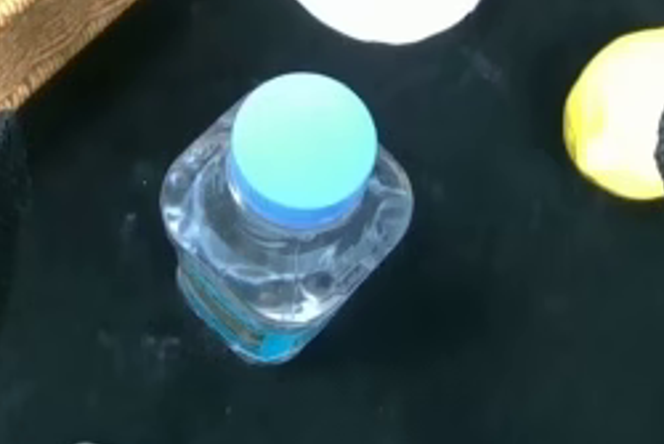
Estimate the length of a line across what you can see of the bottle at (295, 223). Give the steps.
Physical span ≈ 5.5 cm
Edge pixels: (204, 132), (358, 287)
Apparent span = √((358 − 204)² + (287 − 132)²) = 218 px
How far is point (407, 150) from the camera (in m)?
0.358
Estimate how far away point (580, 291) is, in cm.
34.5
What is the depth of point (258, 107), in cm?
18.3
